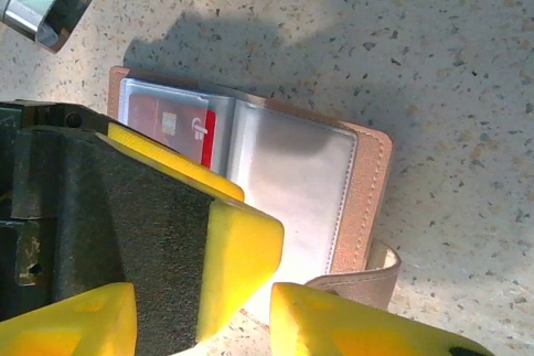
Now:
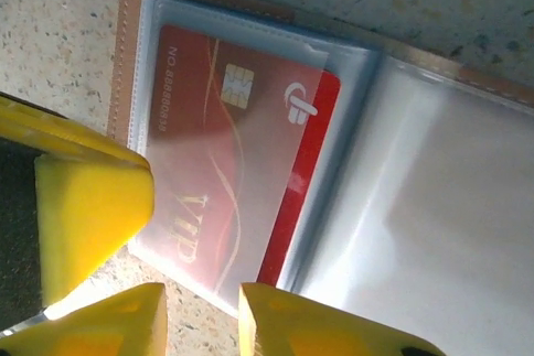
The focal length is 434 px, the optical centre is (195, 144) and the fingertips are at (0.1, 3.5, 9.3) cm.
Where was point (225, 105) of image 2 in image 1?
[164, 134]
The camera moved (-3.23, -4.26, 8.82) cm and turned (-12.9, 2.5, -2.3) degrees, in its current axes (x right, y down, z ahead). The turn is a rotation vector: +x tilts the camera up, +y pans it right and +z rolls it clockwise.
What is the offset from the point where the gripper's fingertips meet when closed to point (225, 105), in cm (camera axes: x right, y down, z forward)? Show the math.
Match in image 1: (164, 134)
Lens distortion: small
Without the rotation = (164, 134) rotated by (12.9, -2.5, 2.3) degrees = (146, 32)
Parallax in x = 146 - 225 = -79 px
Pixels from centre = 146 - 195 = -49 px
Depth = (focal length * move right - pixels from centre * move ahead) / parallax = (434 * (-3.23) - (-49) * 8.82) / (-79) = (-1401.82 - (-432.18)) / (-79) = -969.64 / (-79) = 12.3 cm
Right of the camera = (x - centre x) * depth / focal length = (225 - 195) * 12.3 / 434 = 0.9 cm
Down from the camera = (y - centre y) * depth / focal length = (105 - 144) * 12.3 / 434 = -1.1 cm
From the fingertips = (right, down, depth) - fingertips = (0.9, -1.1, 12.3) - (0.1, 3.5, 9.3) = (0.8, -4.6, 3.0) cm
Would the fingertips close on that exact spot? no
